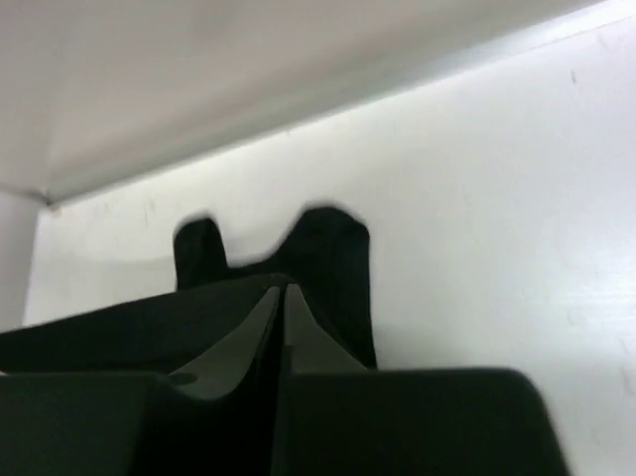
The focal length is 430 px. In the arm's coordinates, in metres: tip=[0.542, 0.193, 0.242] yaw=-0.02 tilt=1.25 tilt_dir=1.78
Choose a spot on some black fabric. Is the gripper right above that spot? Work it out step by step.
Black fabric: pixel (322, 255)
Spot straight below the gripper: (455, 335)
Offset right in the image ~ -0.107 m
Offset up in the image ~ 0.077 m
Image right, in the arm's axes = (cos(yaw), sin(yaw)) = (cos(-0.02), sin(-0.02)) = (1.000, -0.020)
Image up, in the arm's axes = (-sin(yaw), cos(yaw)) = (0.020, 1.000)
Move = offset right * image right + offset up * image up = -0.107 * (1.000, -0.020) + 0.077 * (0.020, 1.000) = (-0.105, 0.079) m
Target = tip + move = (0.542, 0.193) + (-0.105, 0.079) = (0.437, 0.272) m
Length of the move = sqrt((-0.105)**2 + 0.079**2) = 0.131 m
Lined up (within 0.02 m)? 0.131 >= 0.02, so no
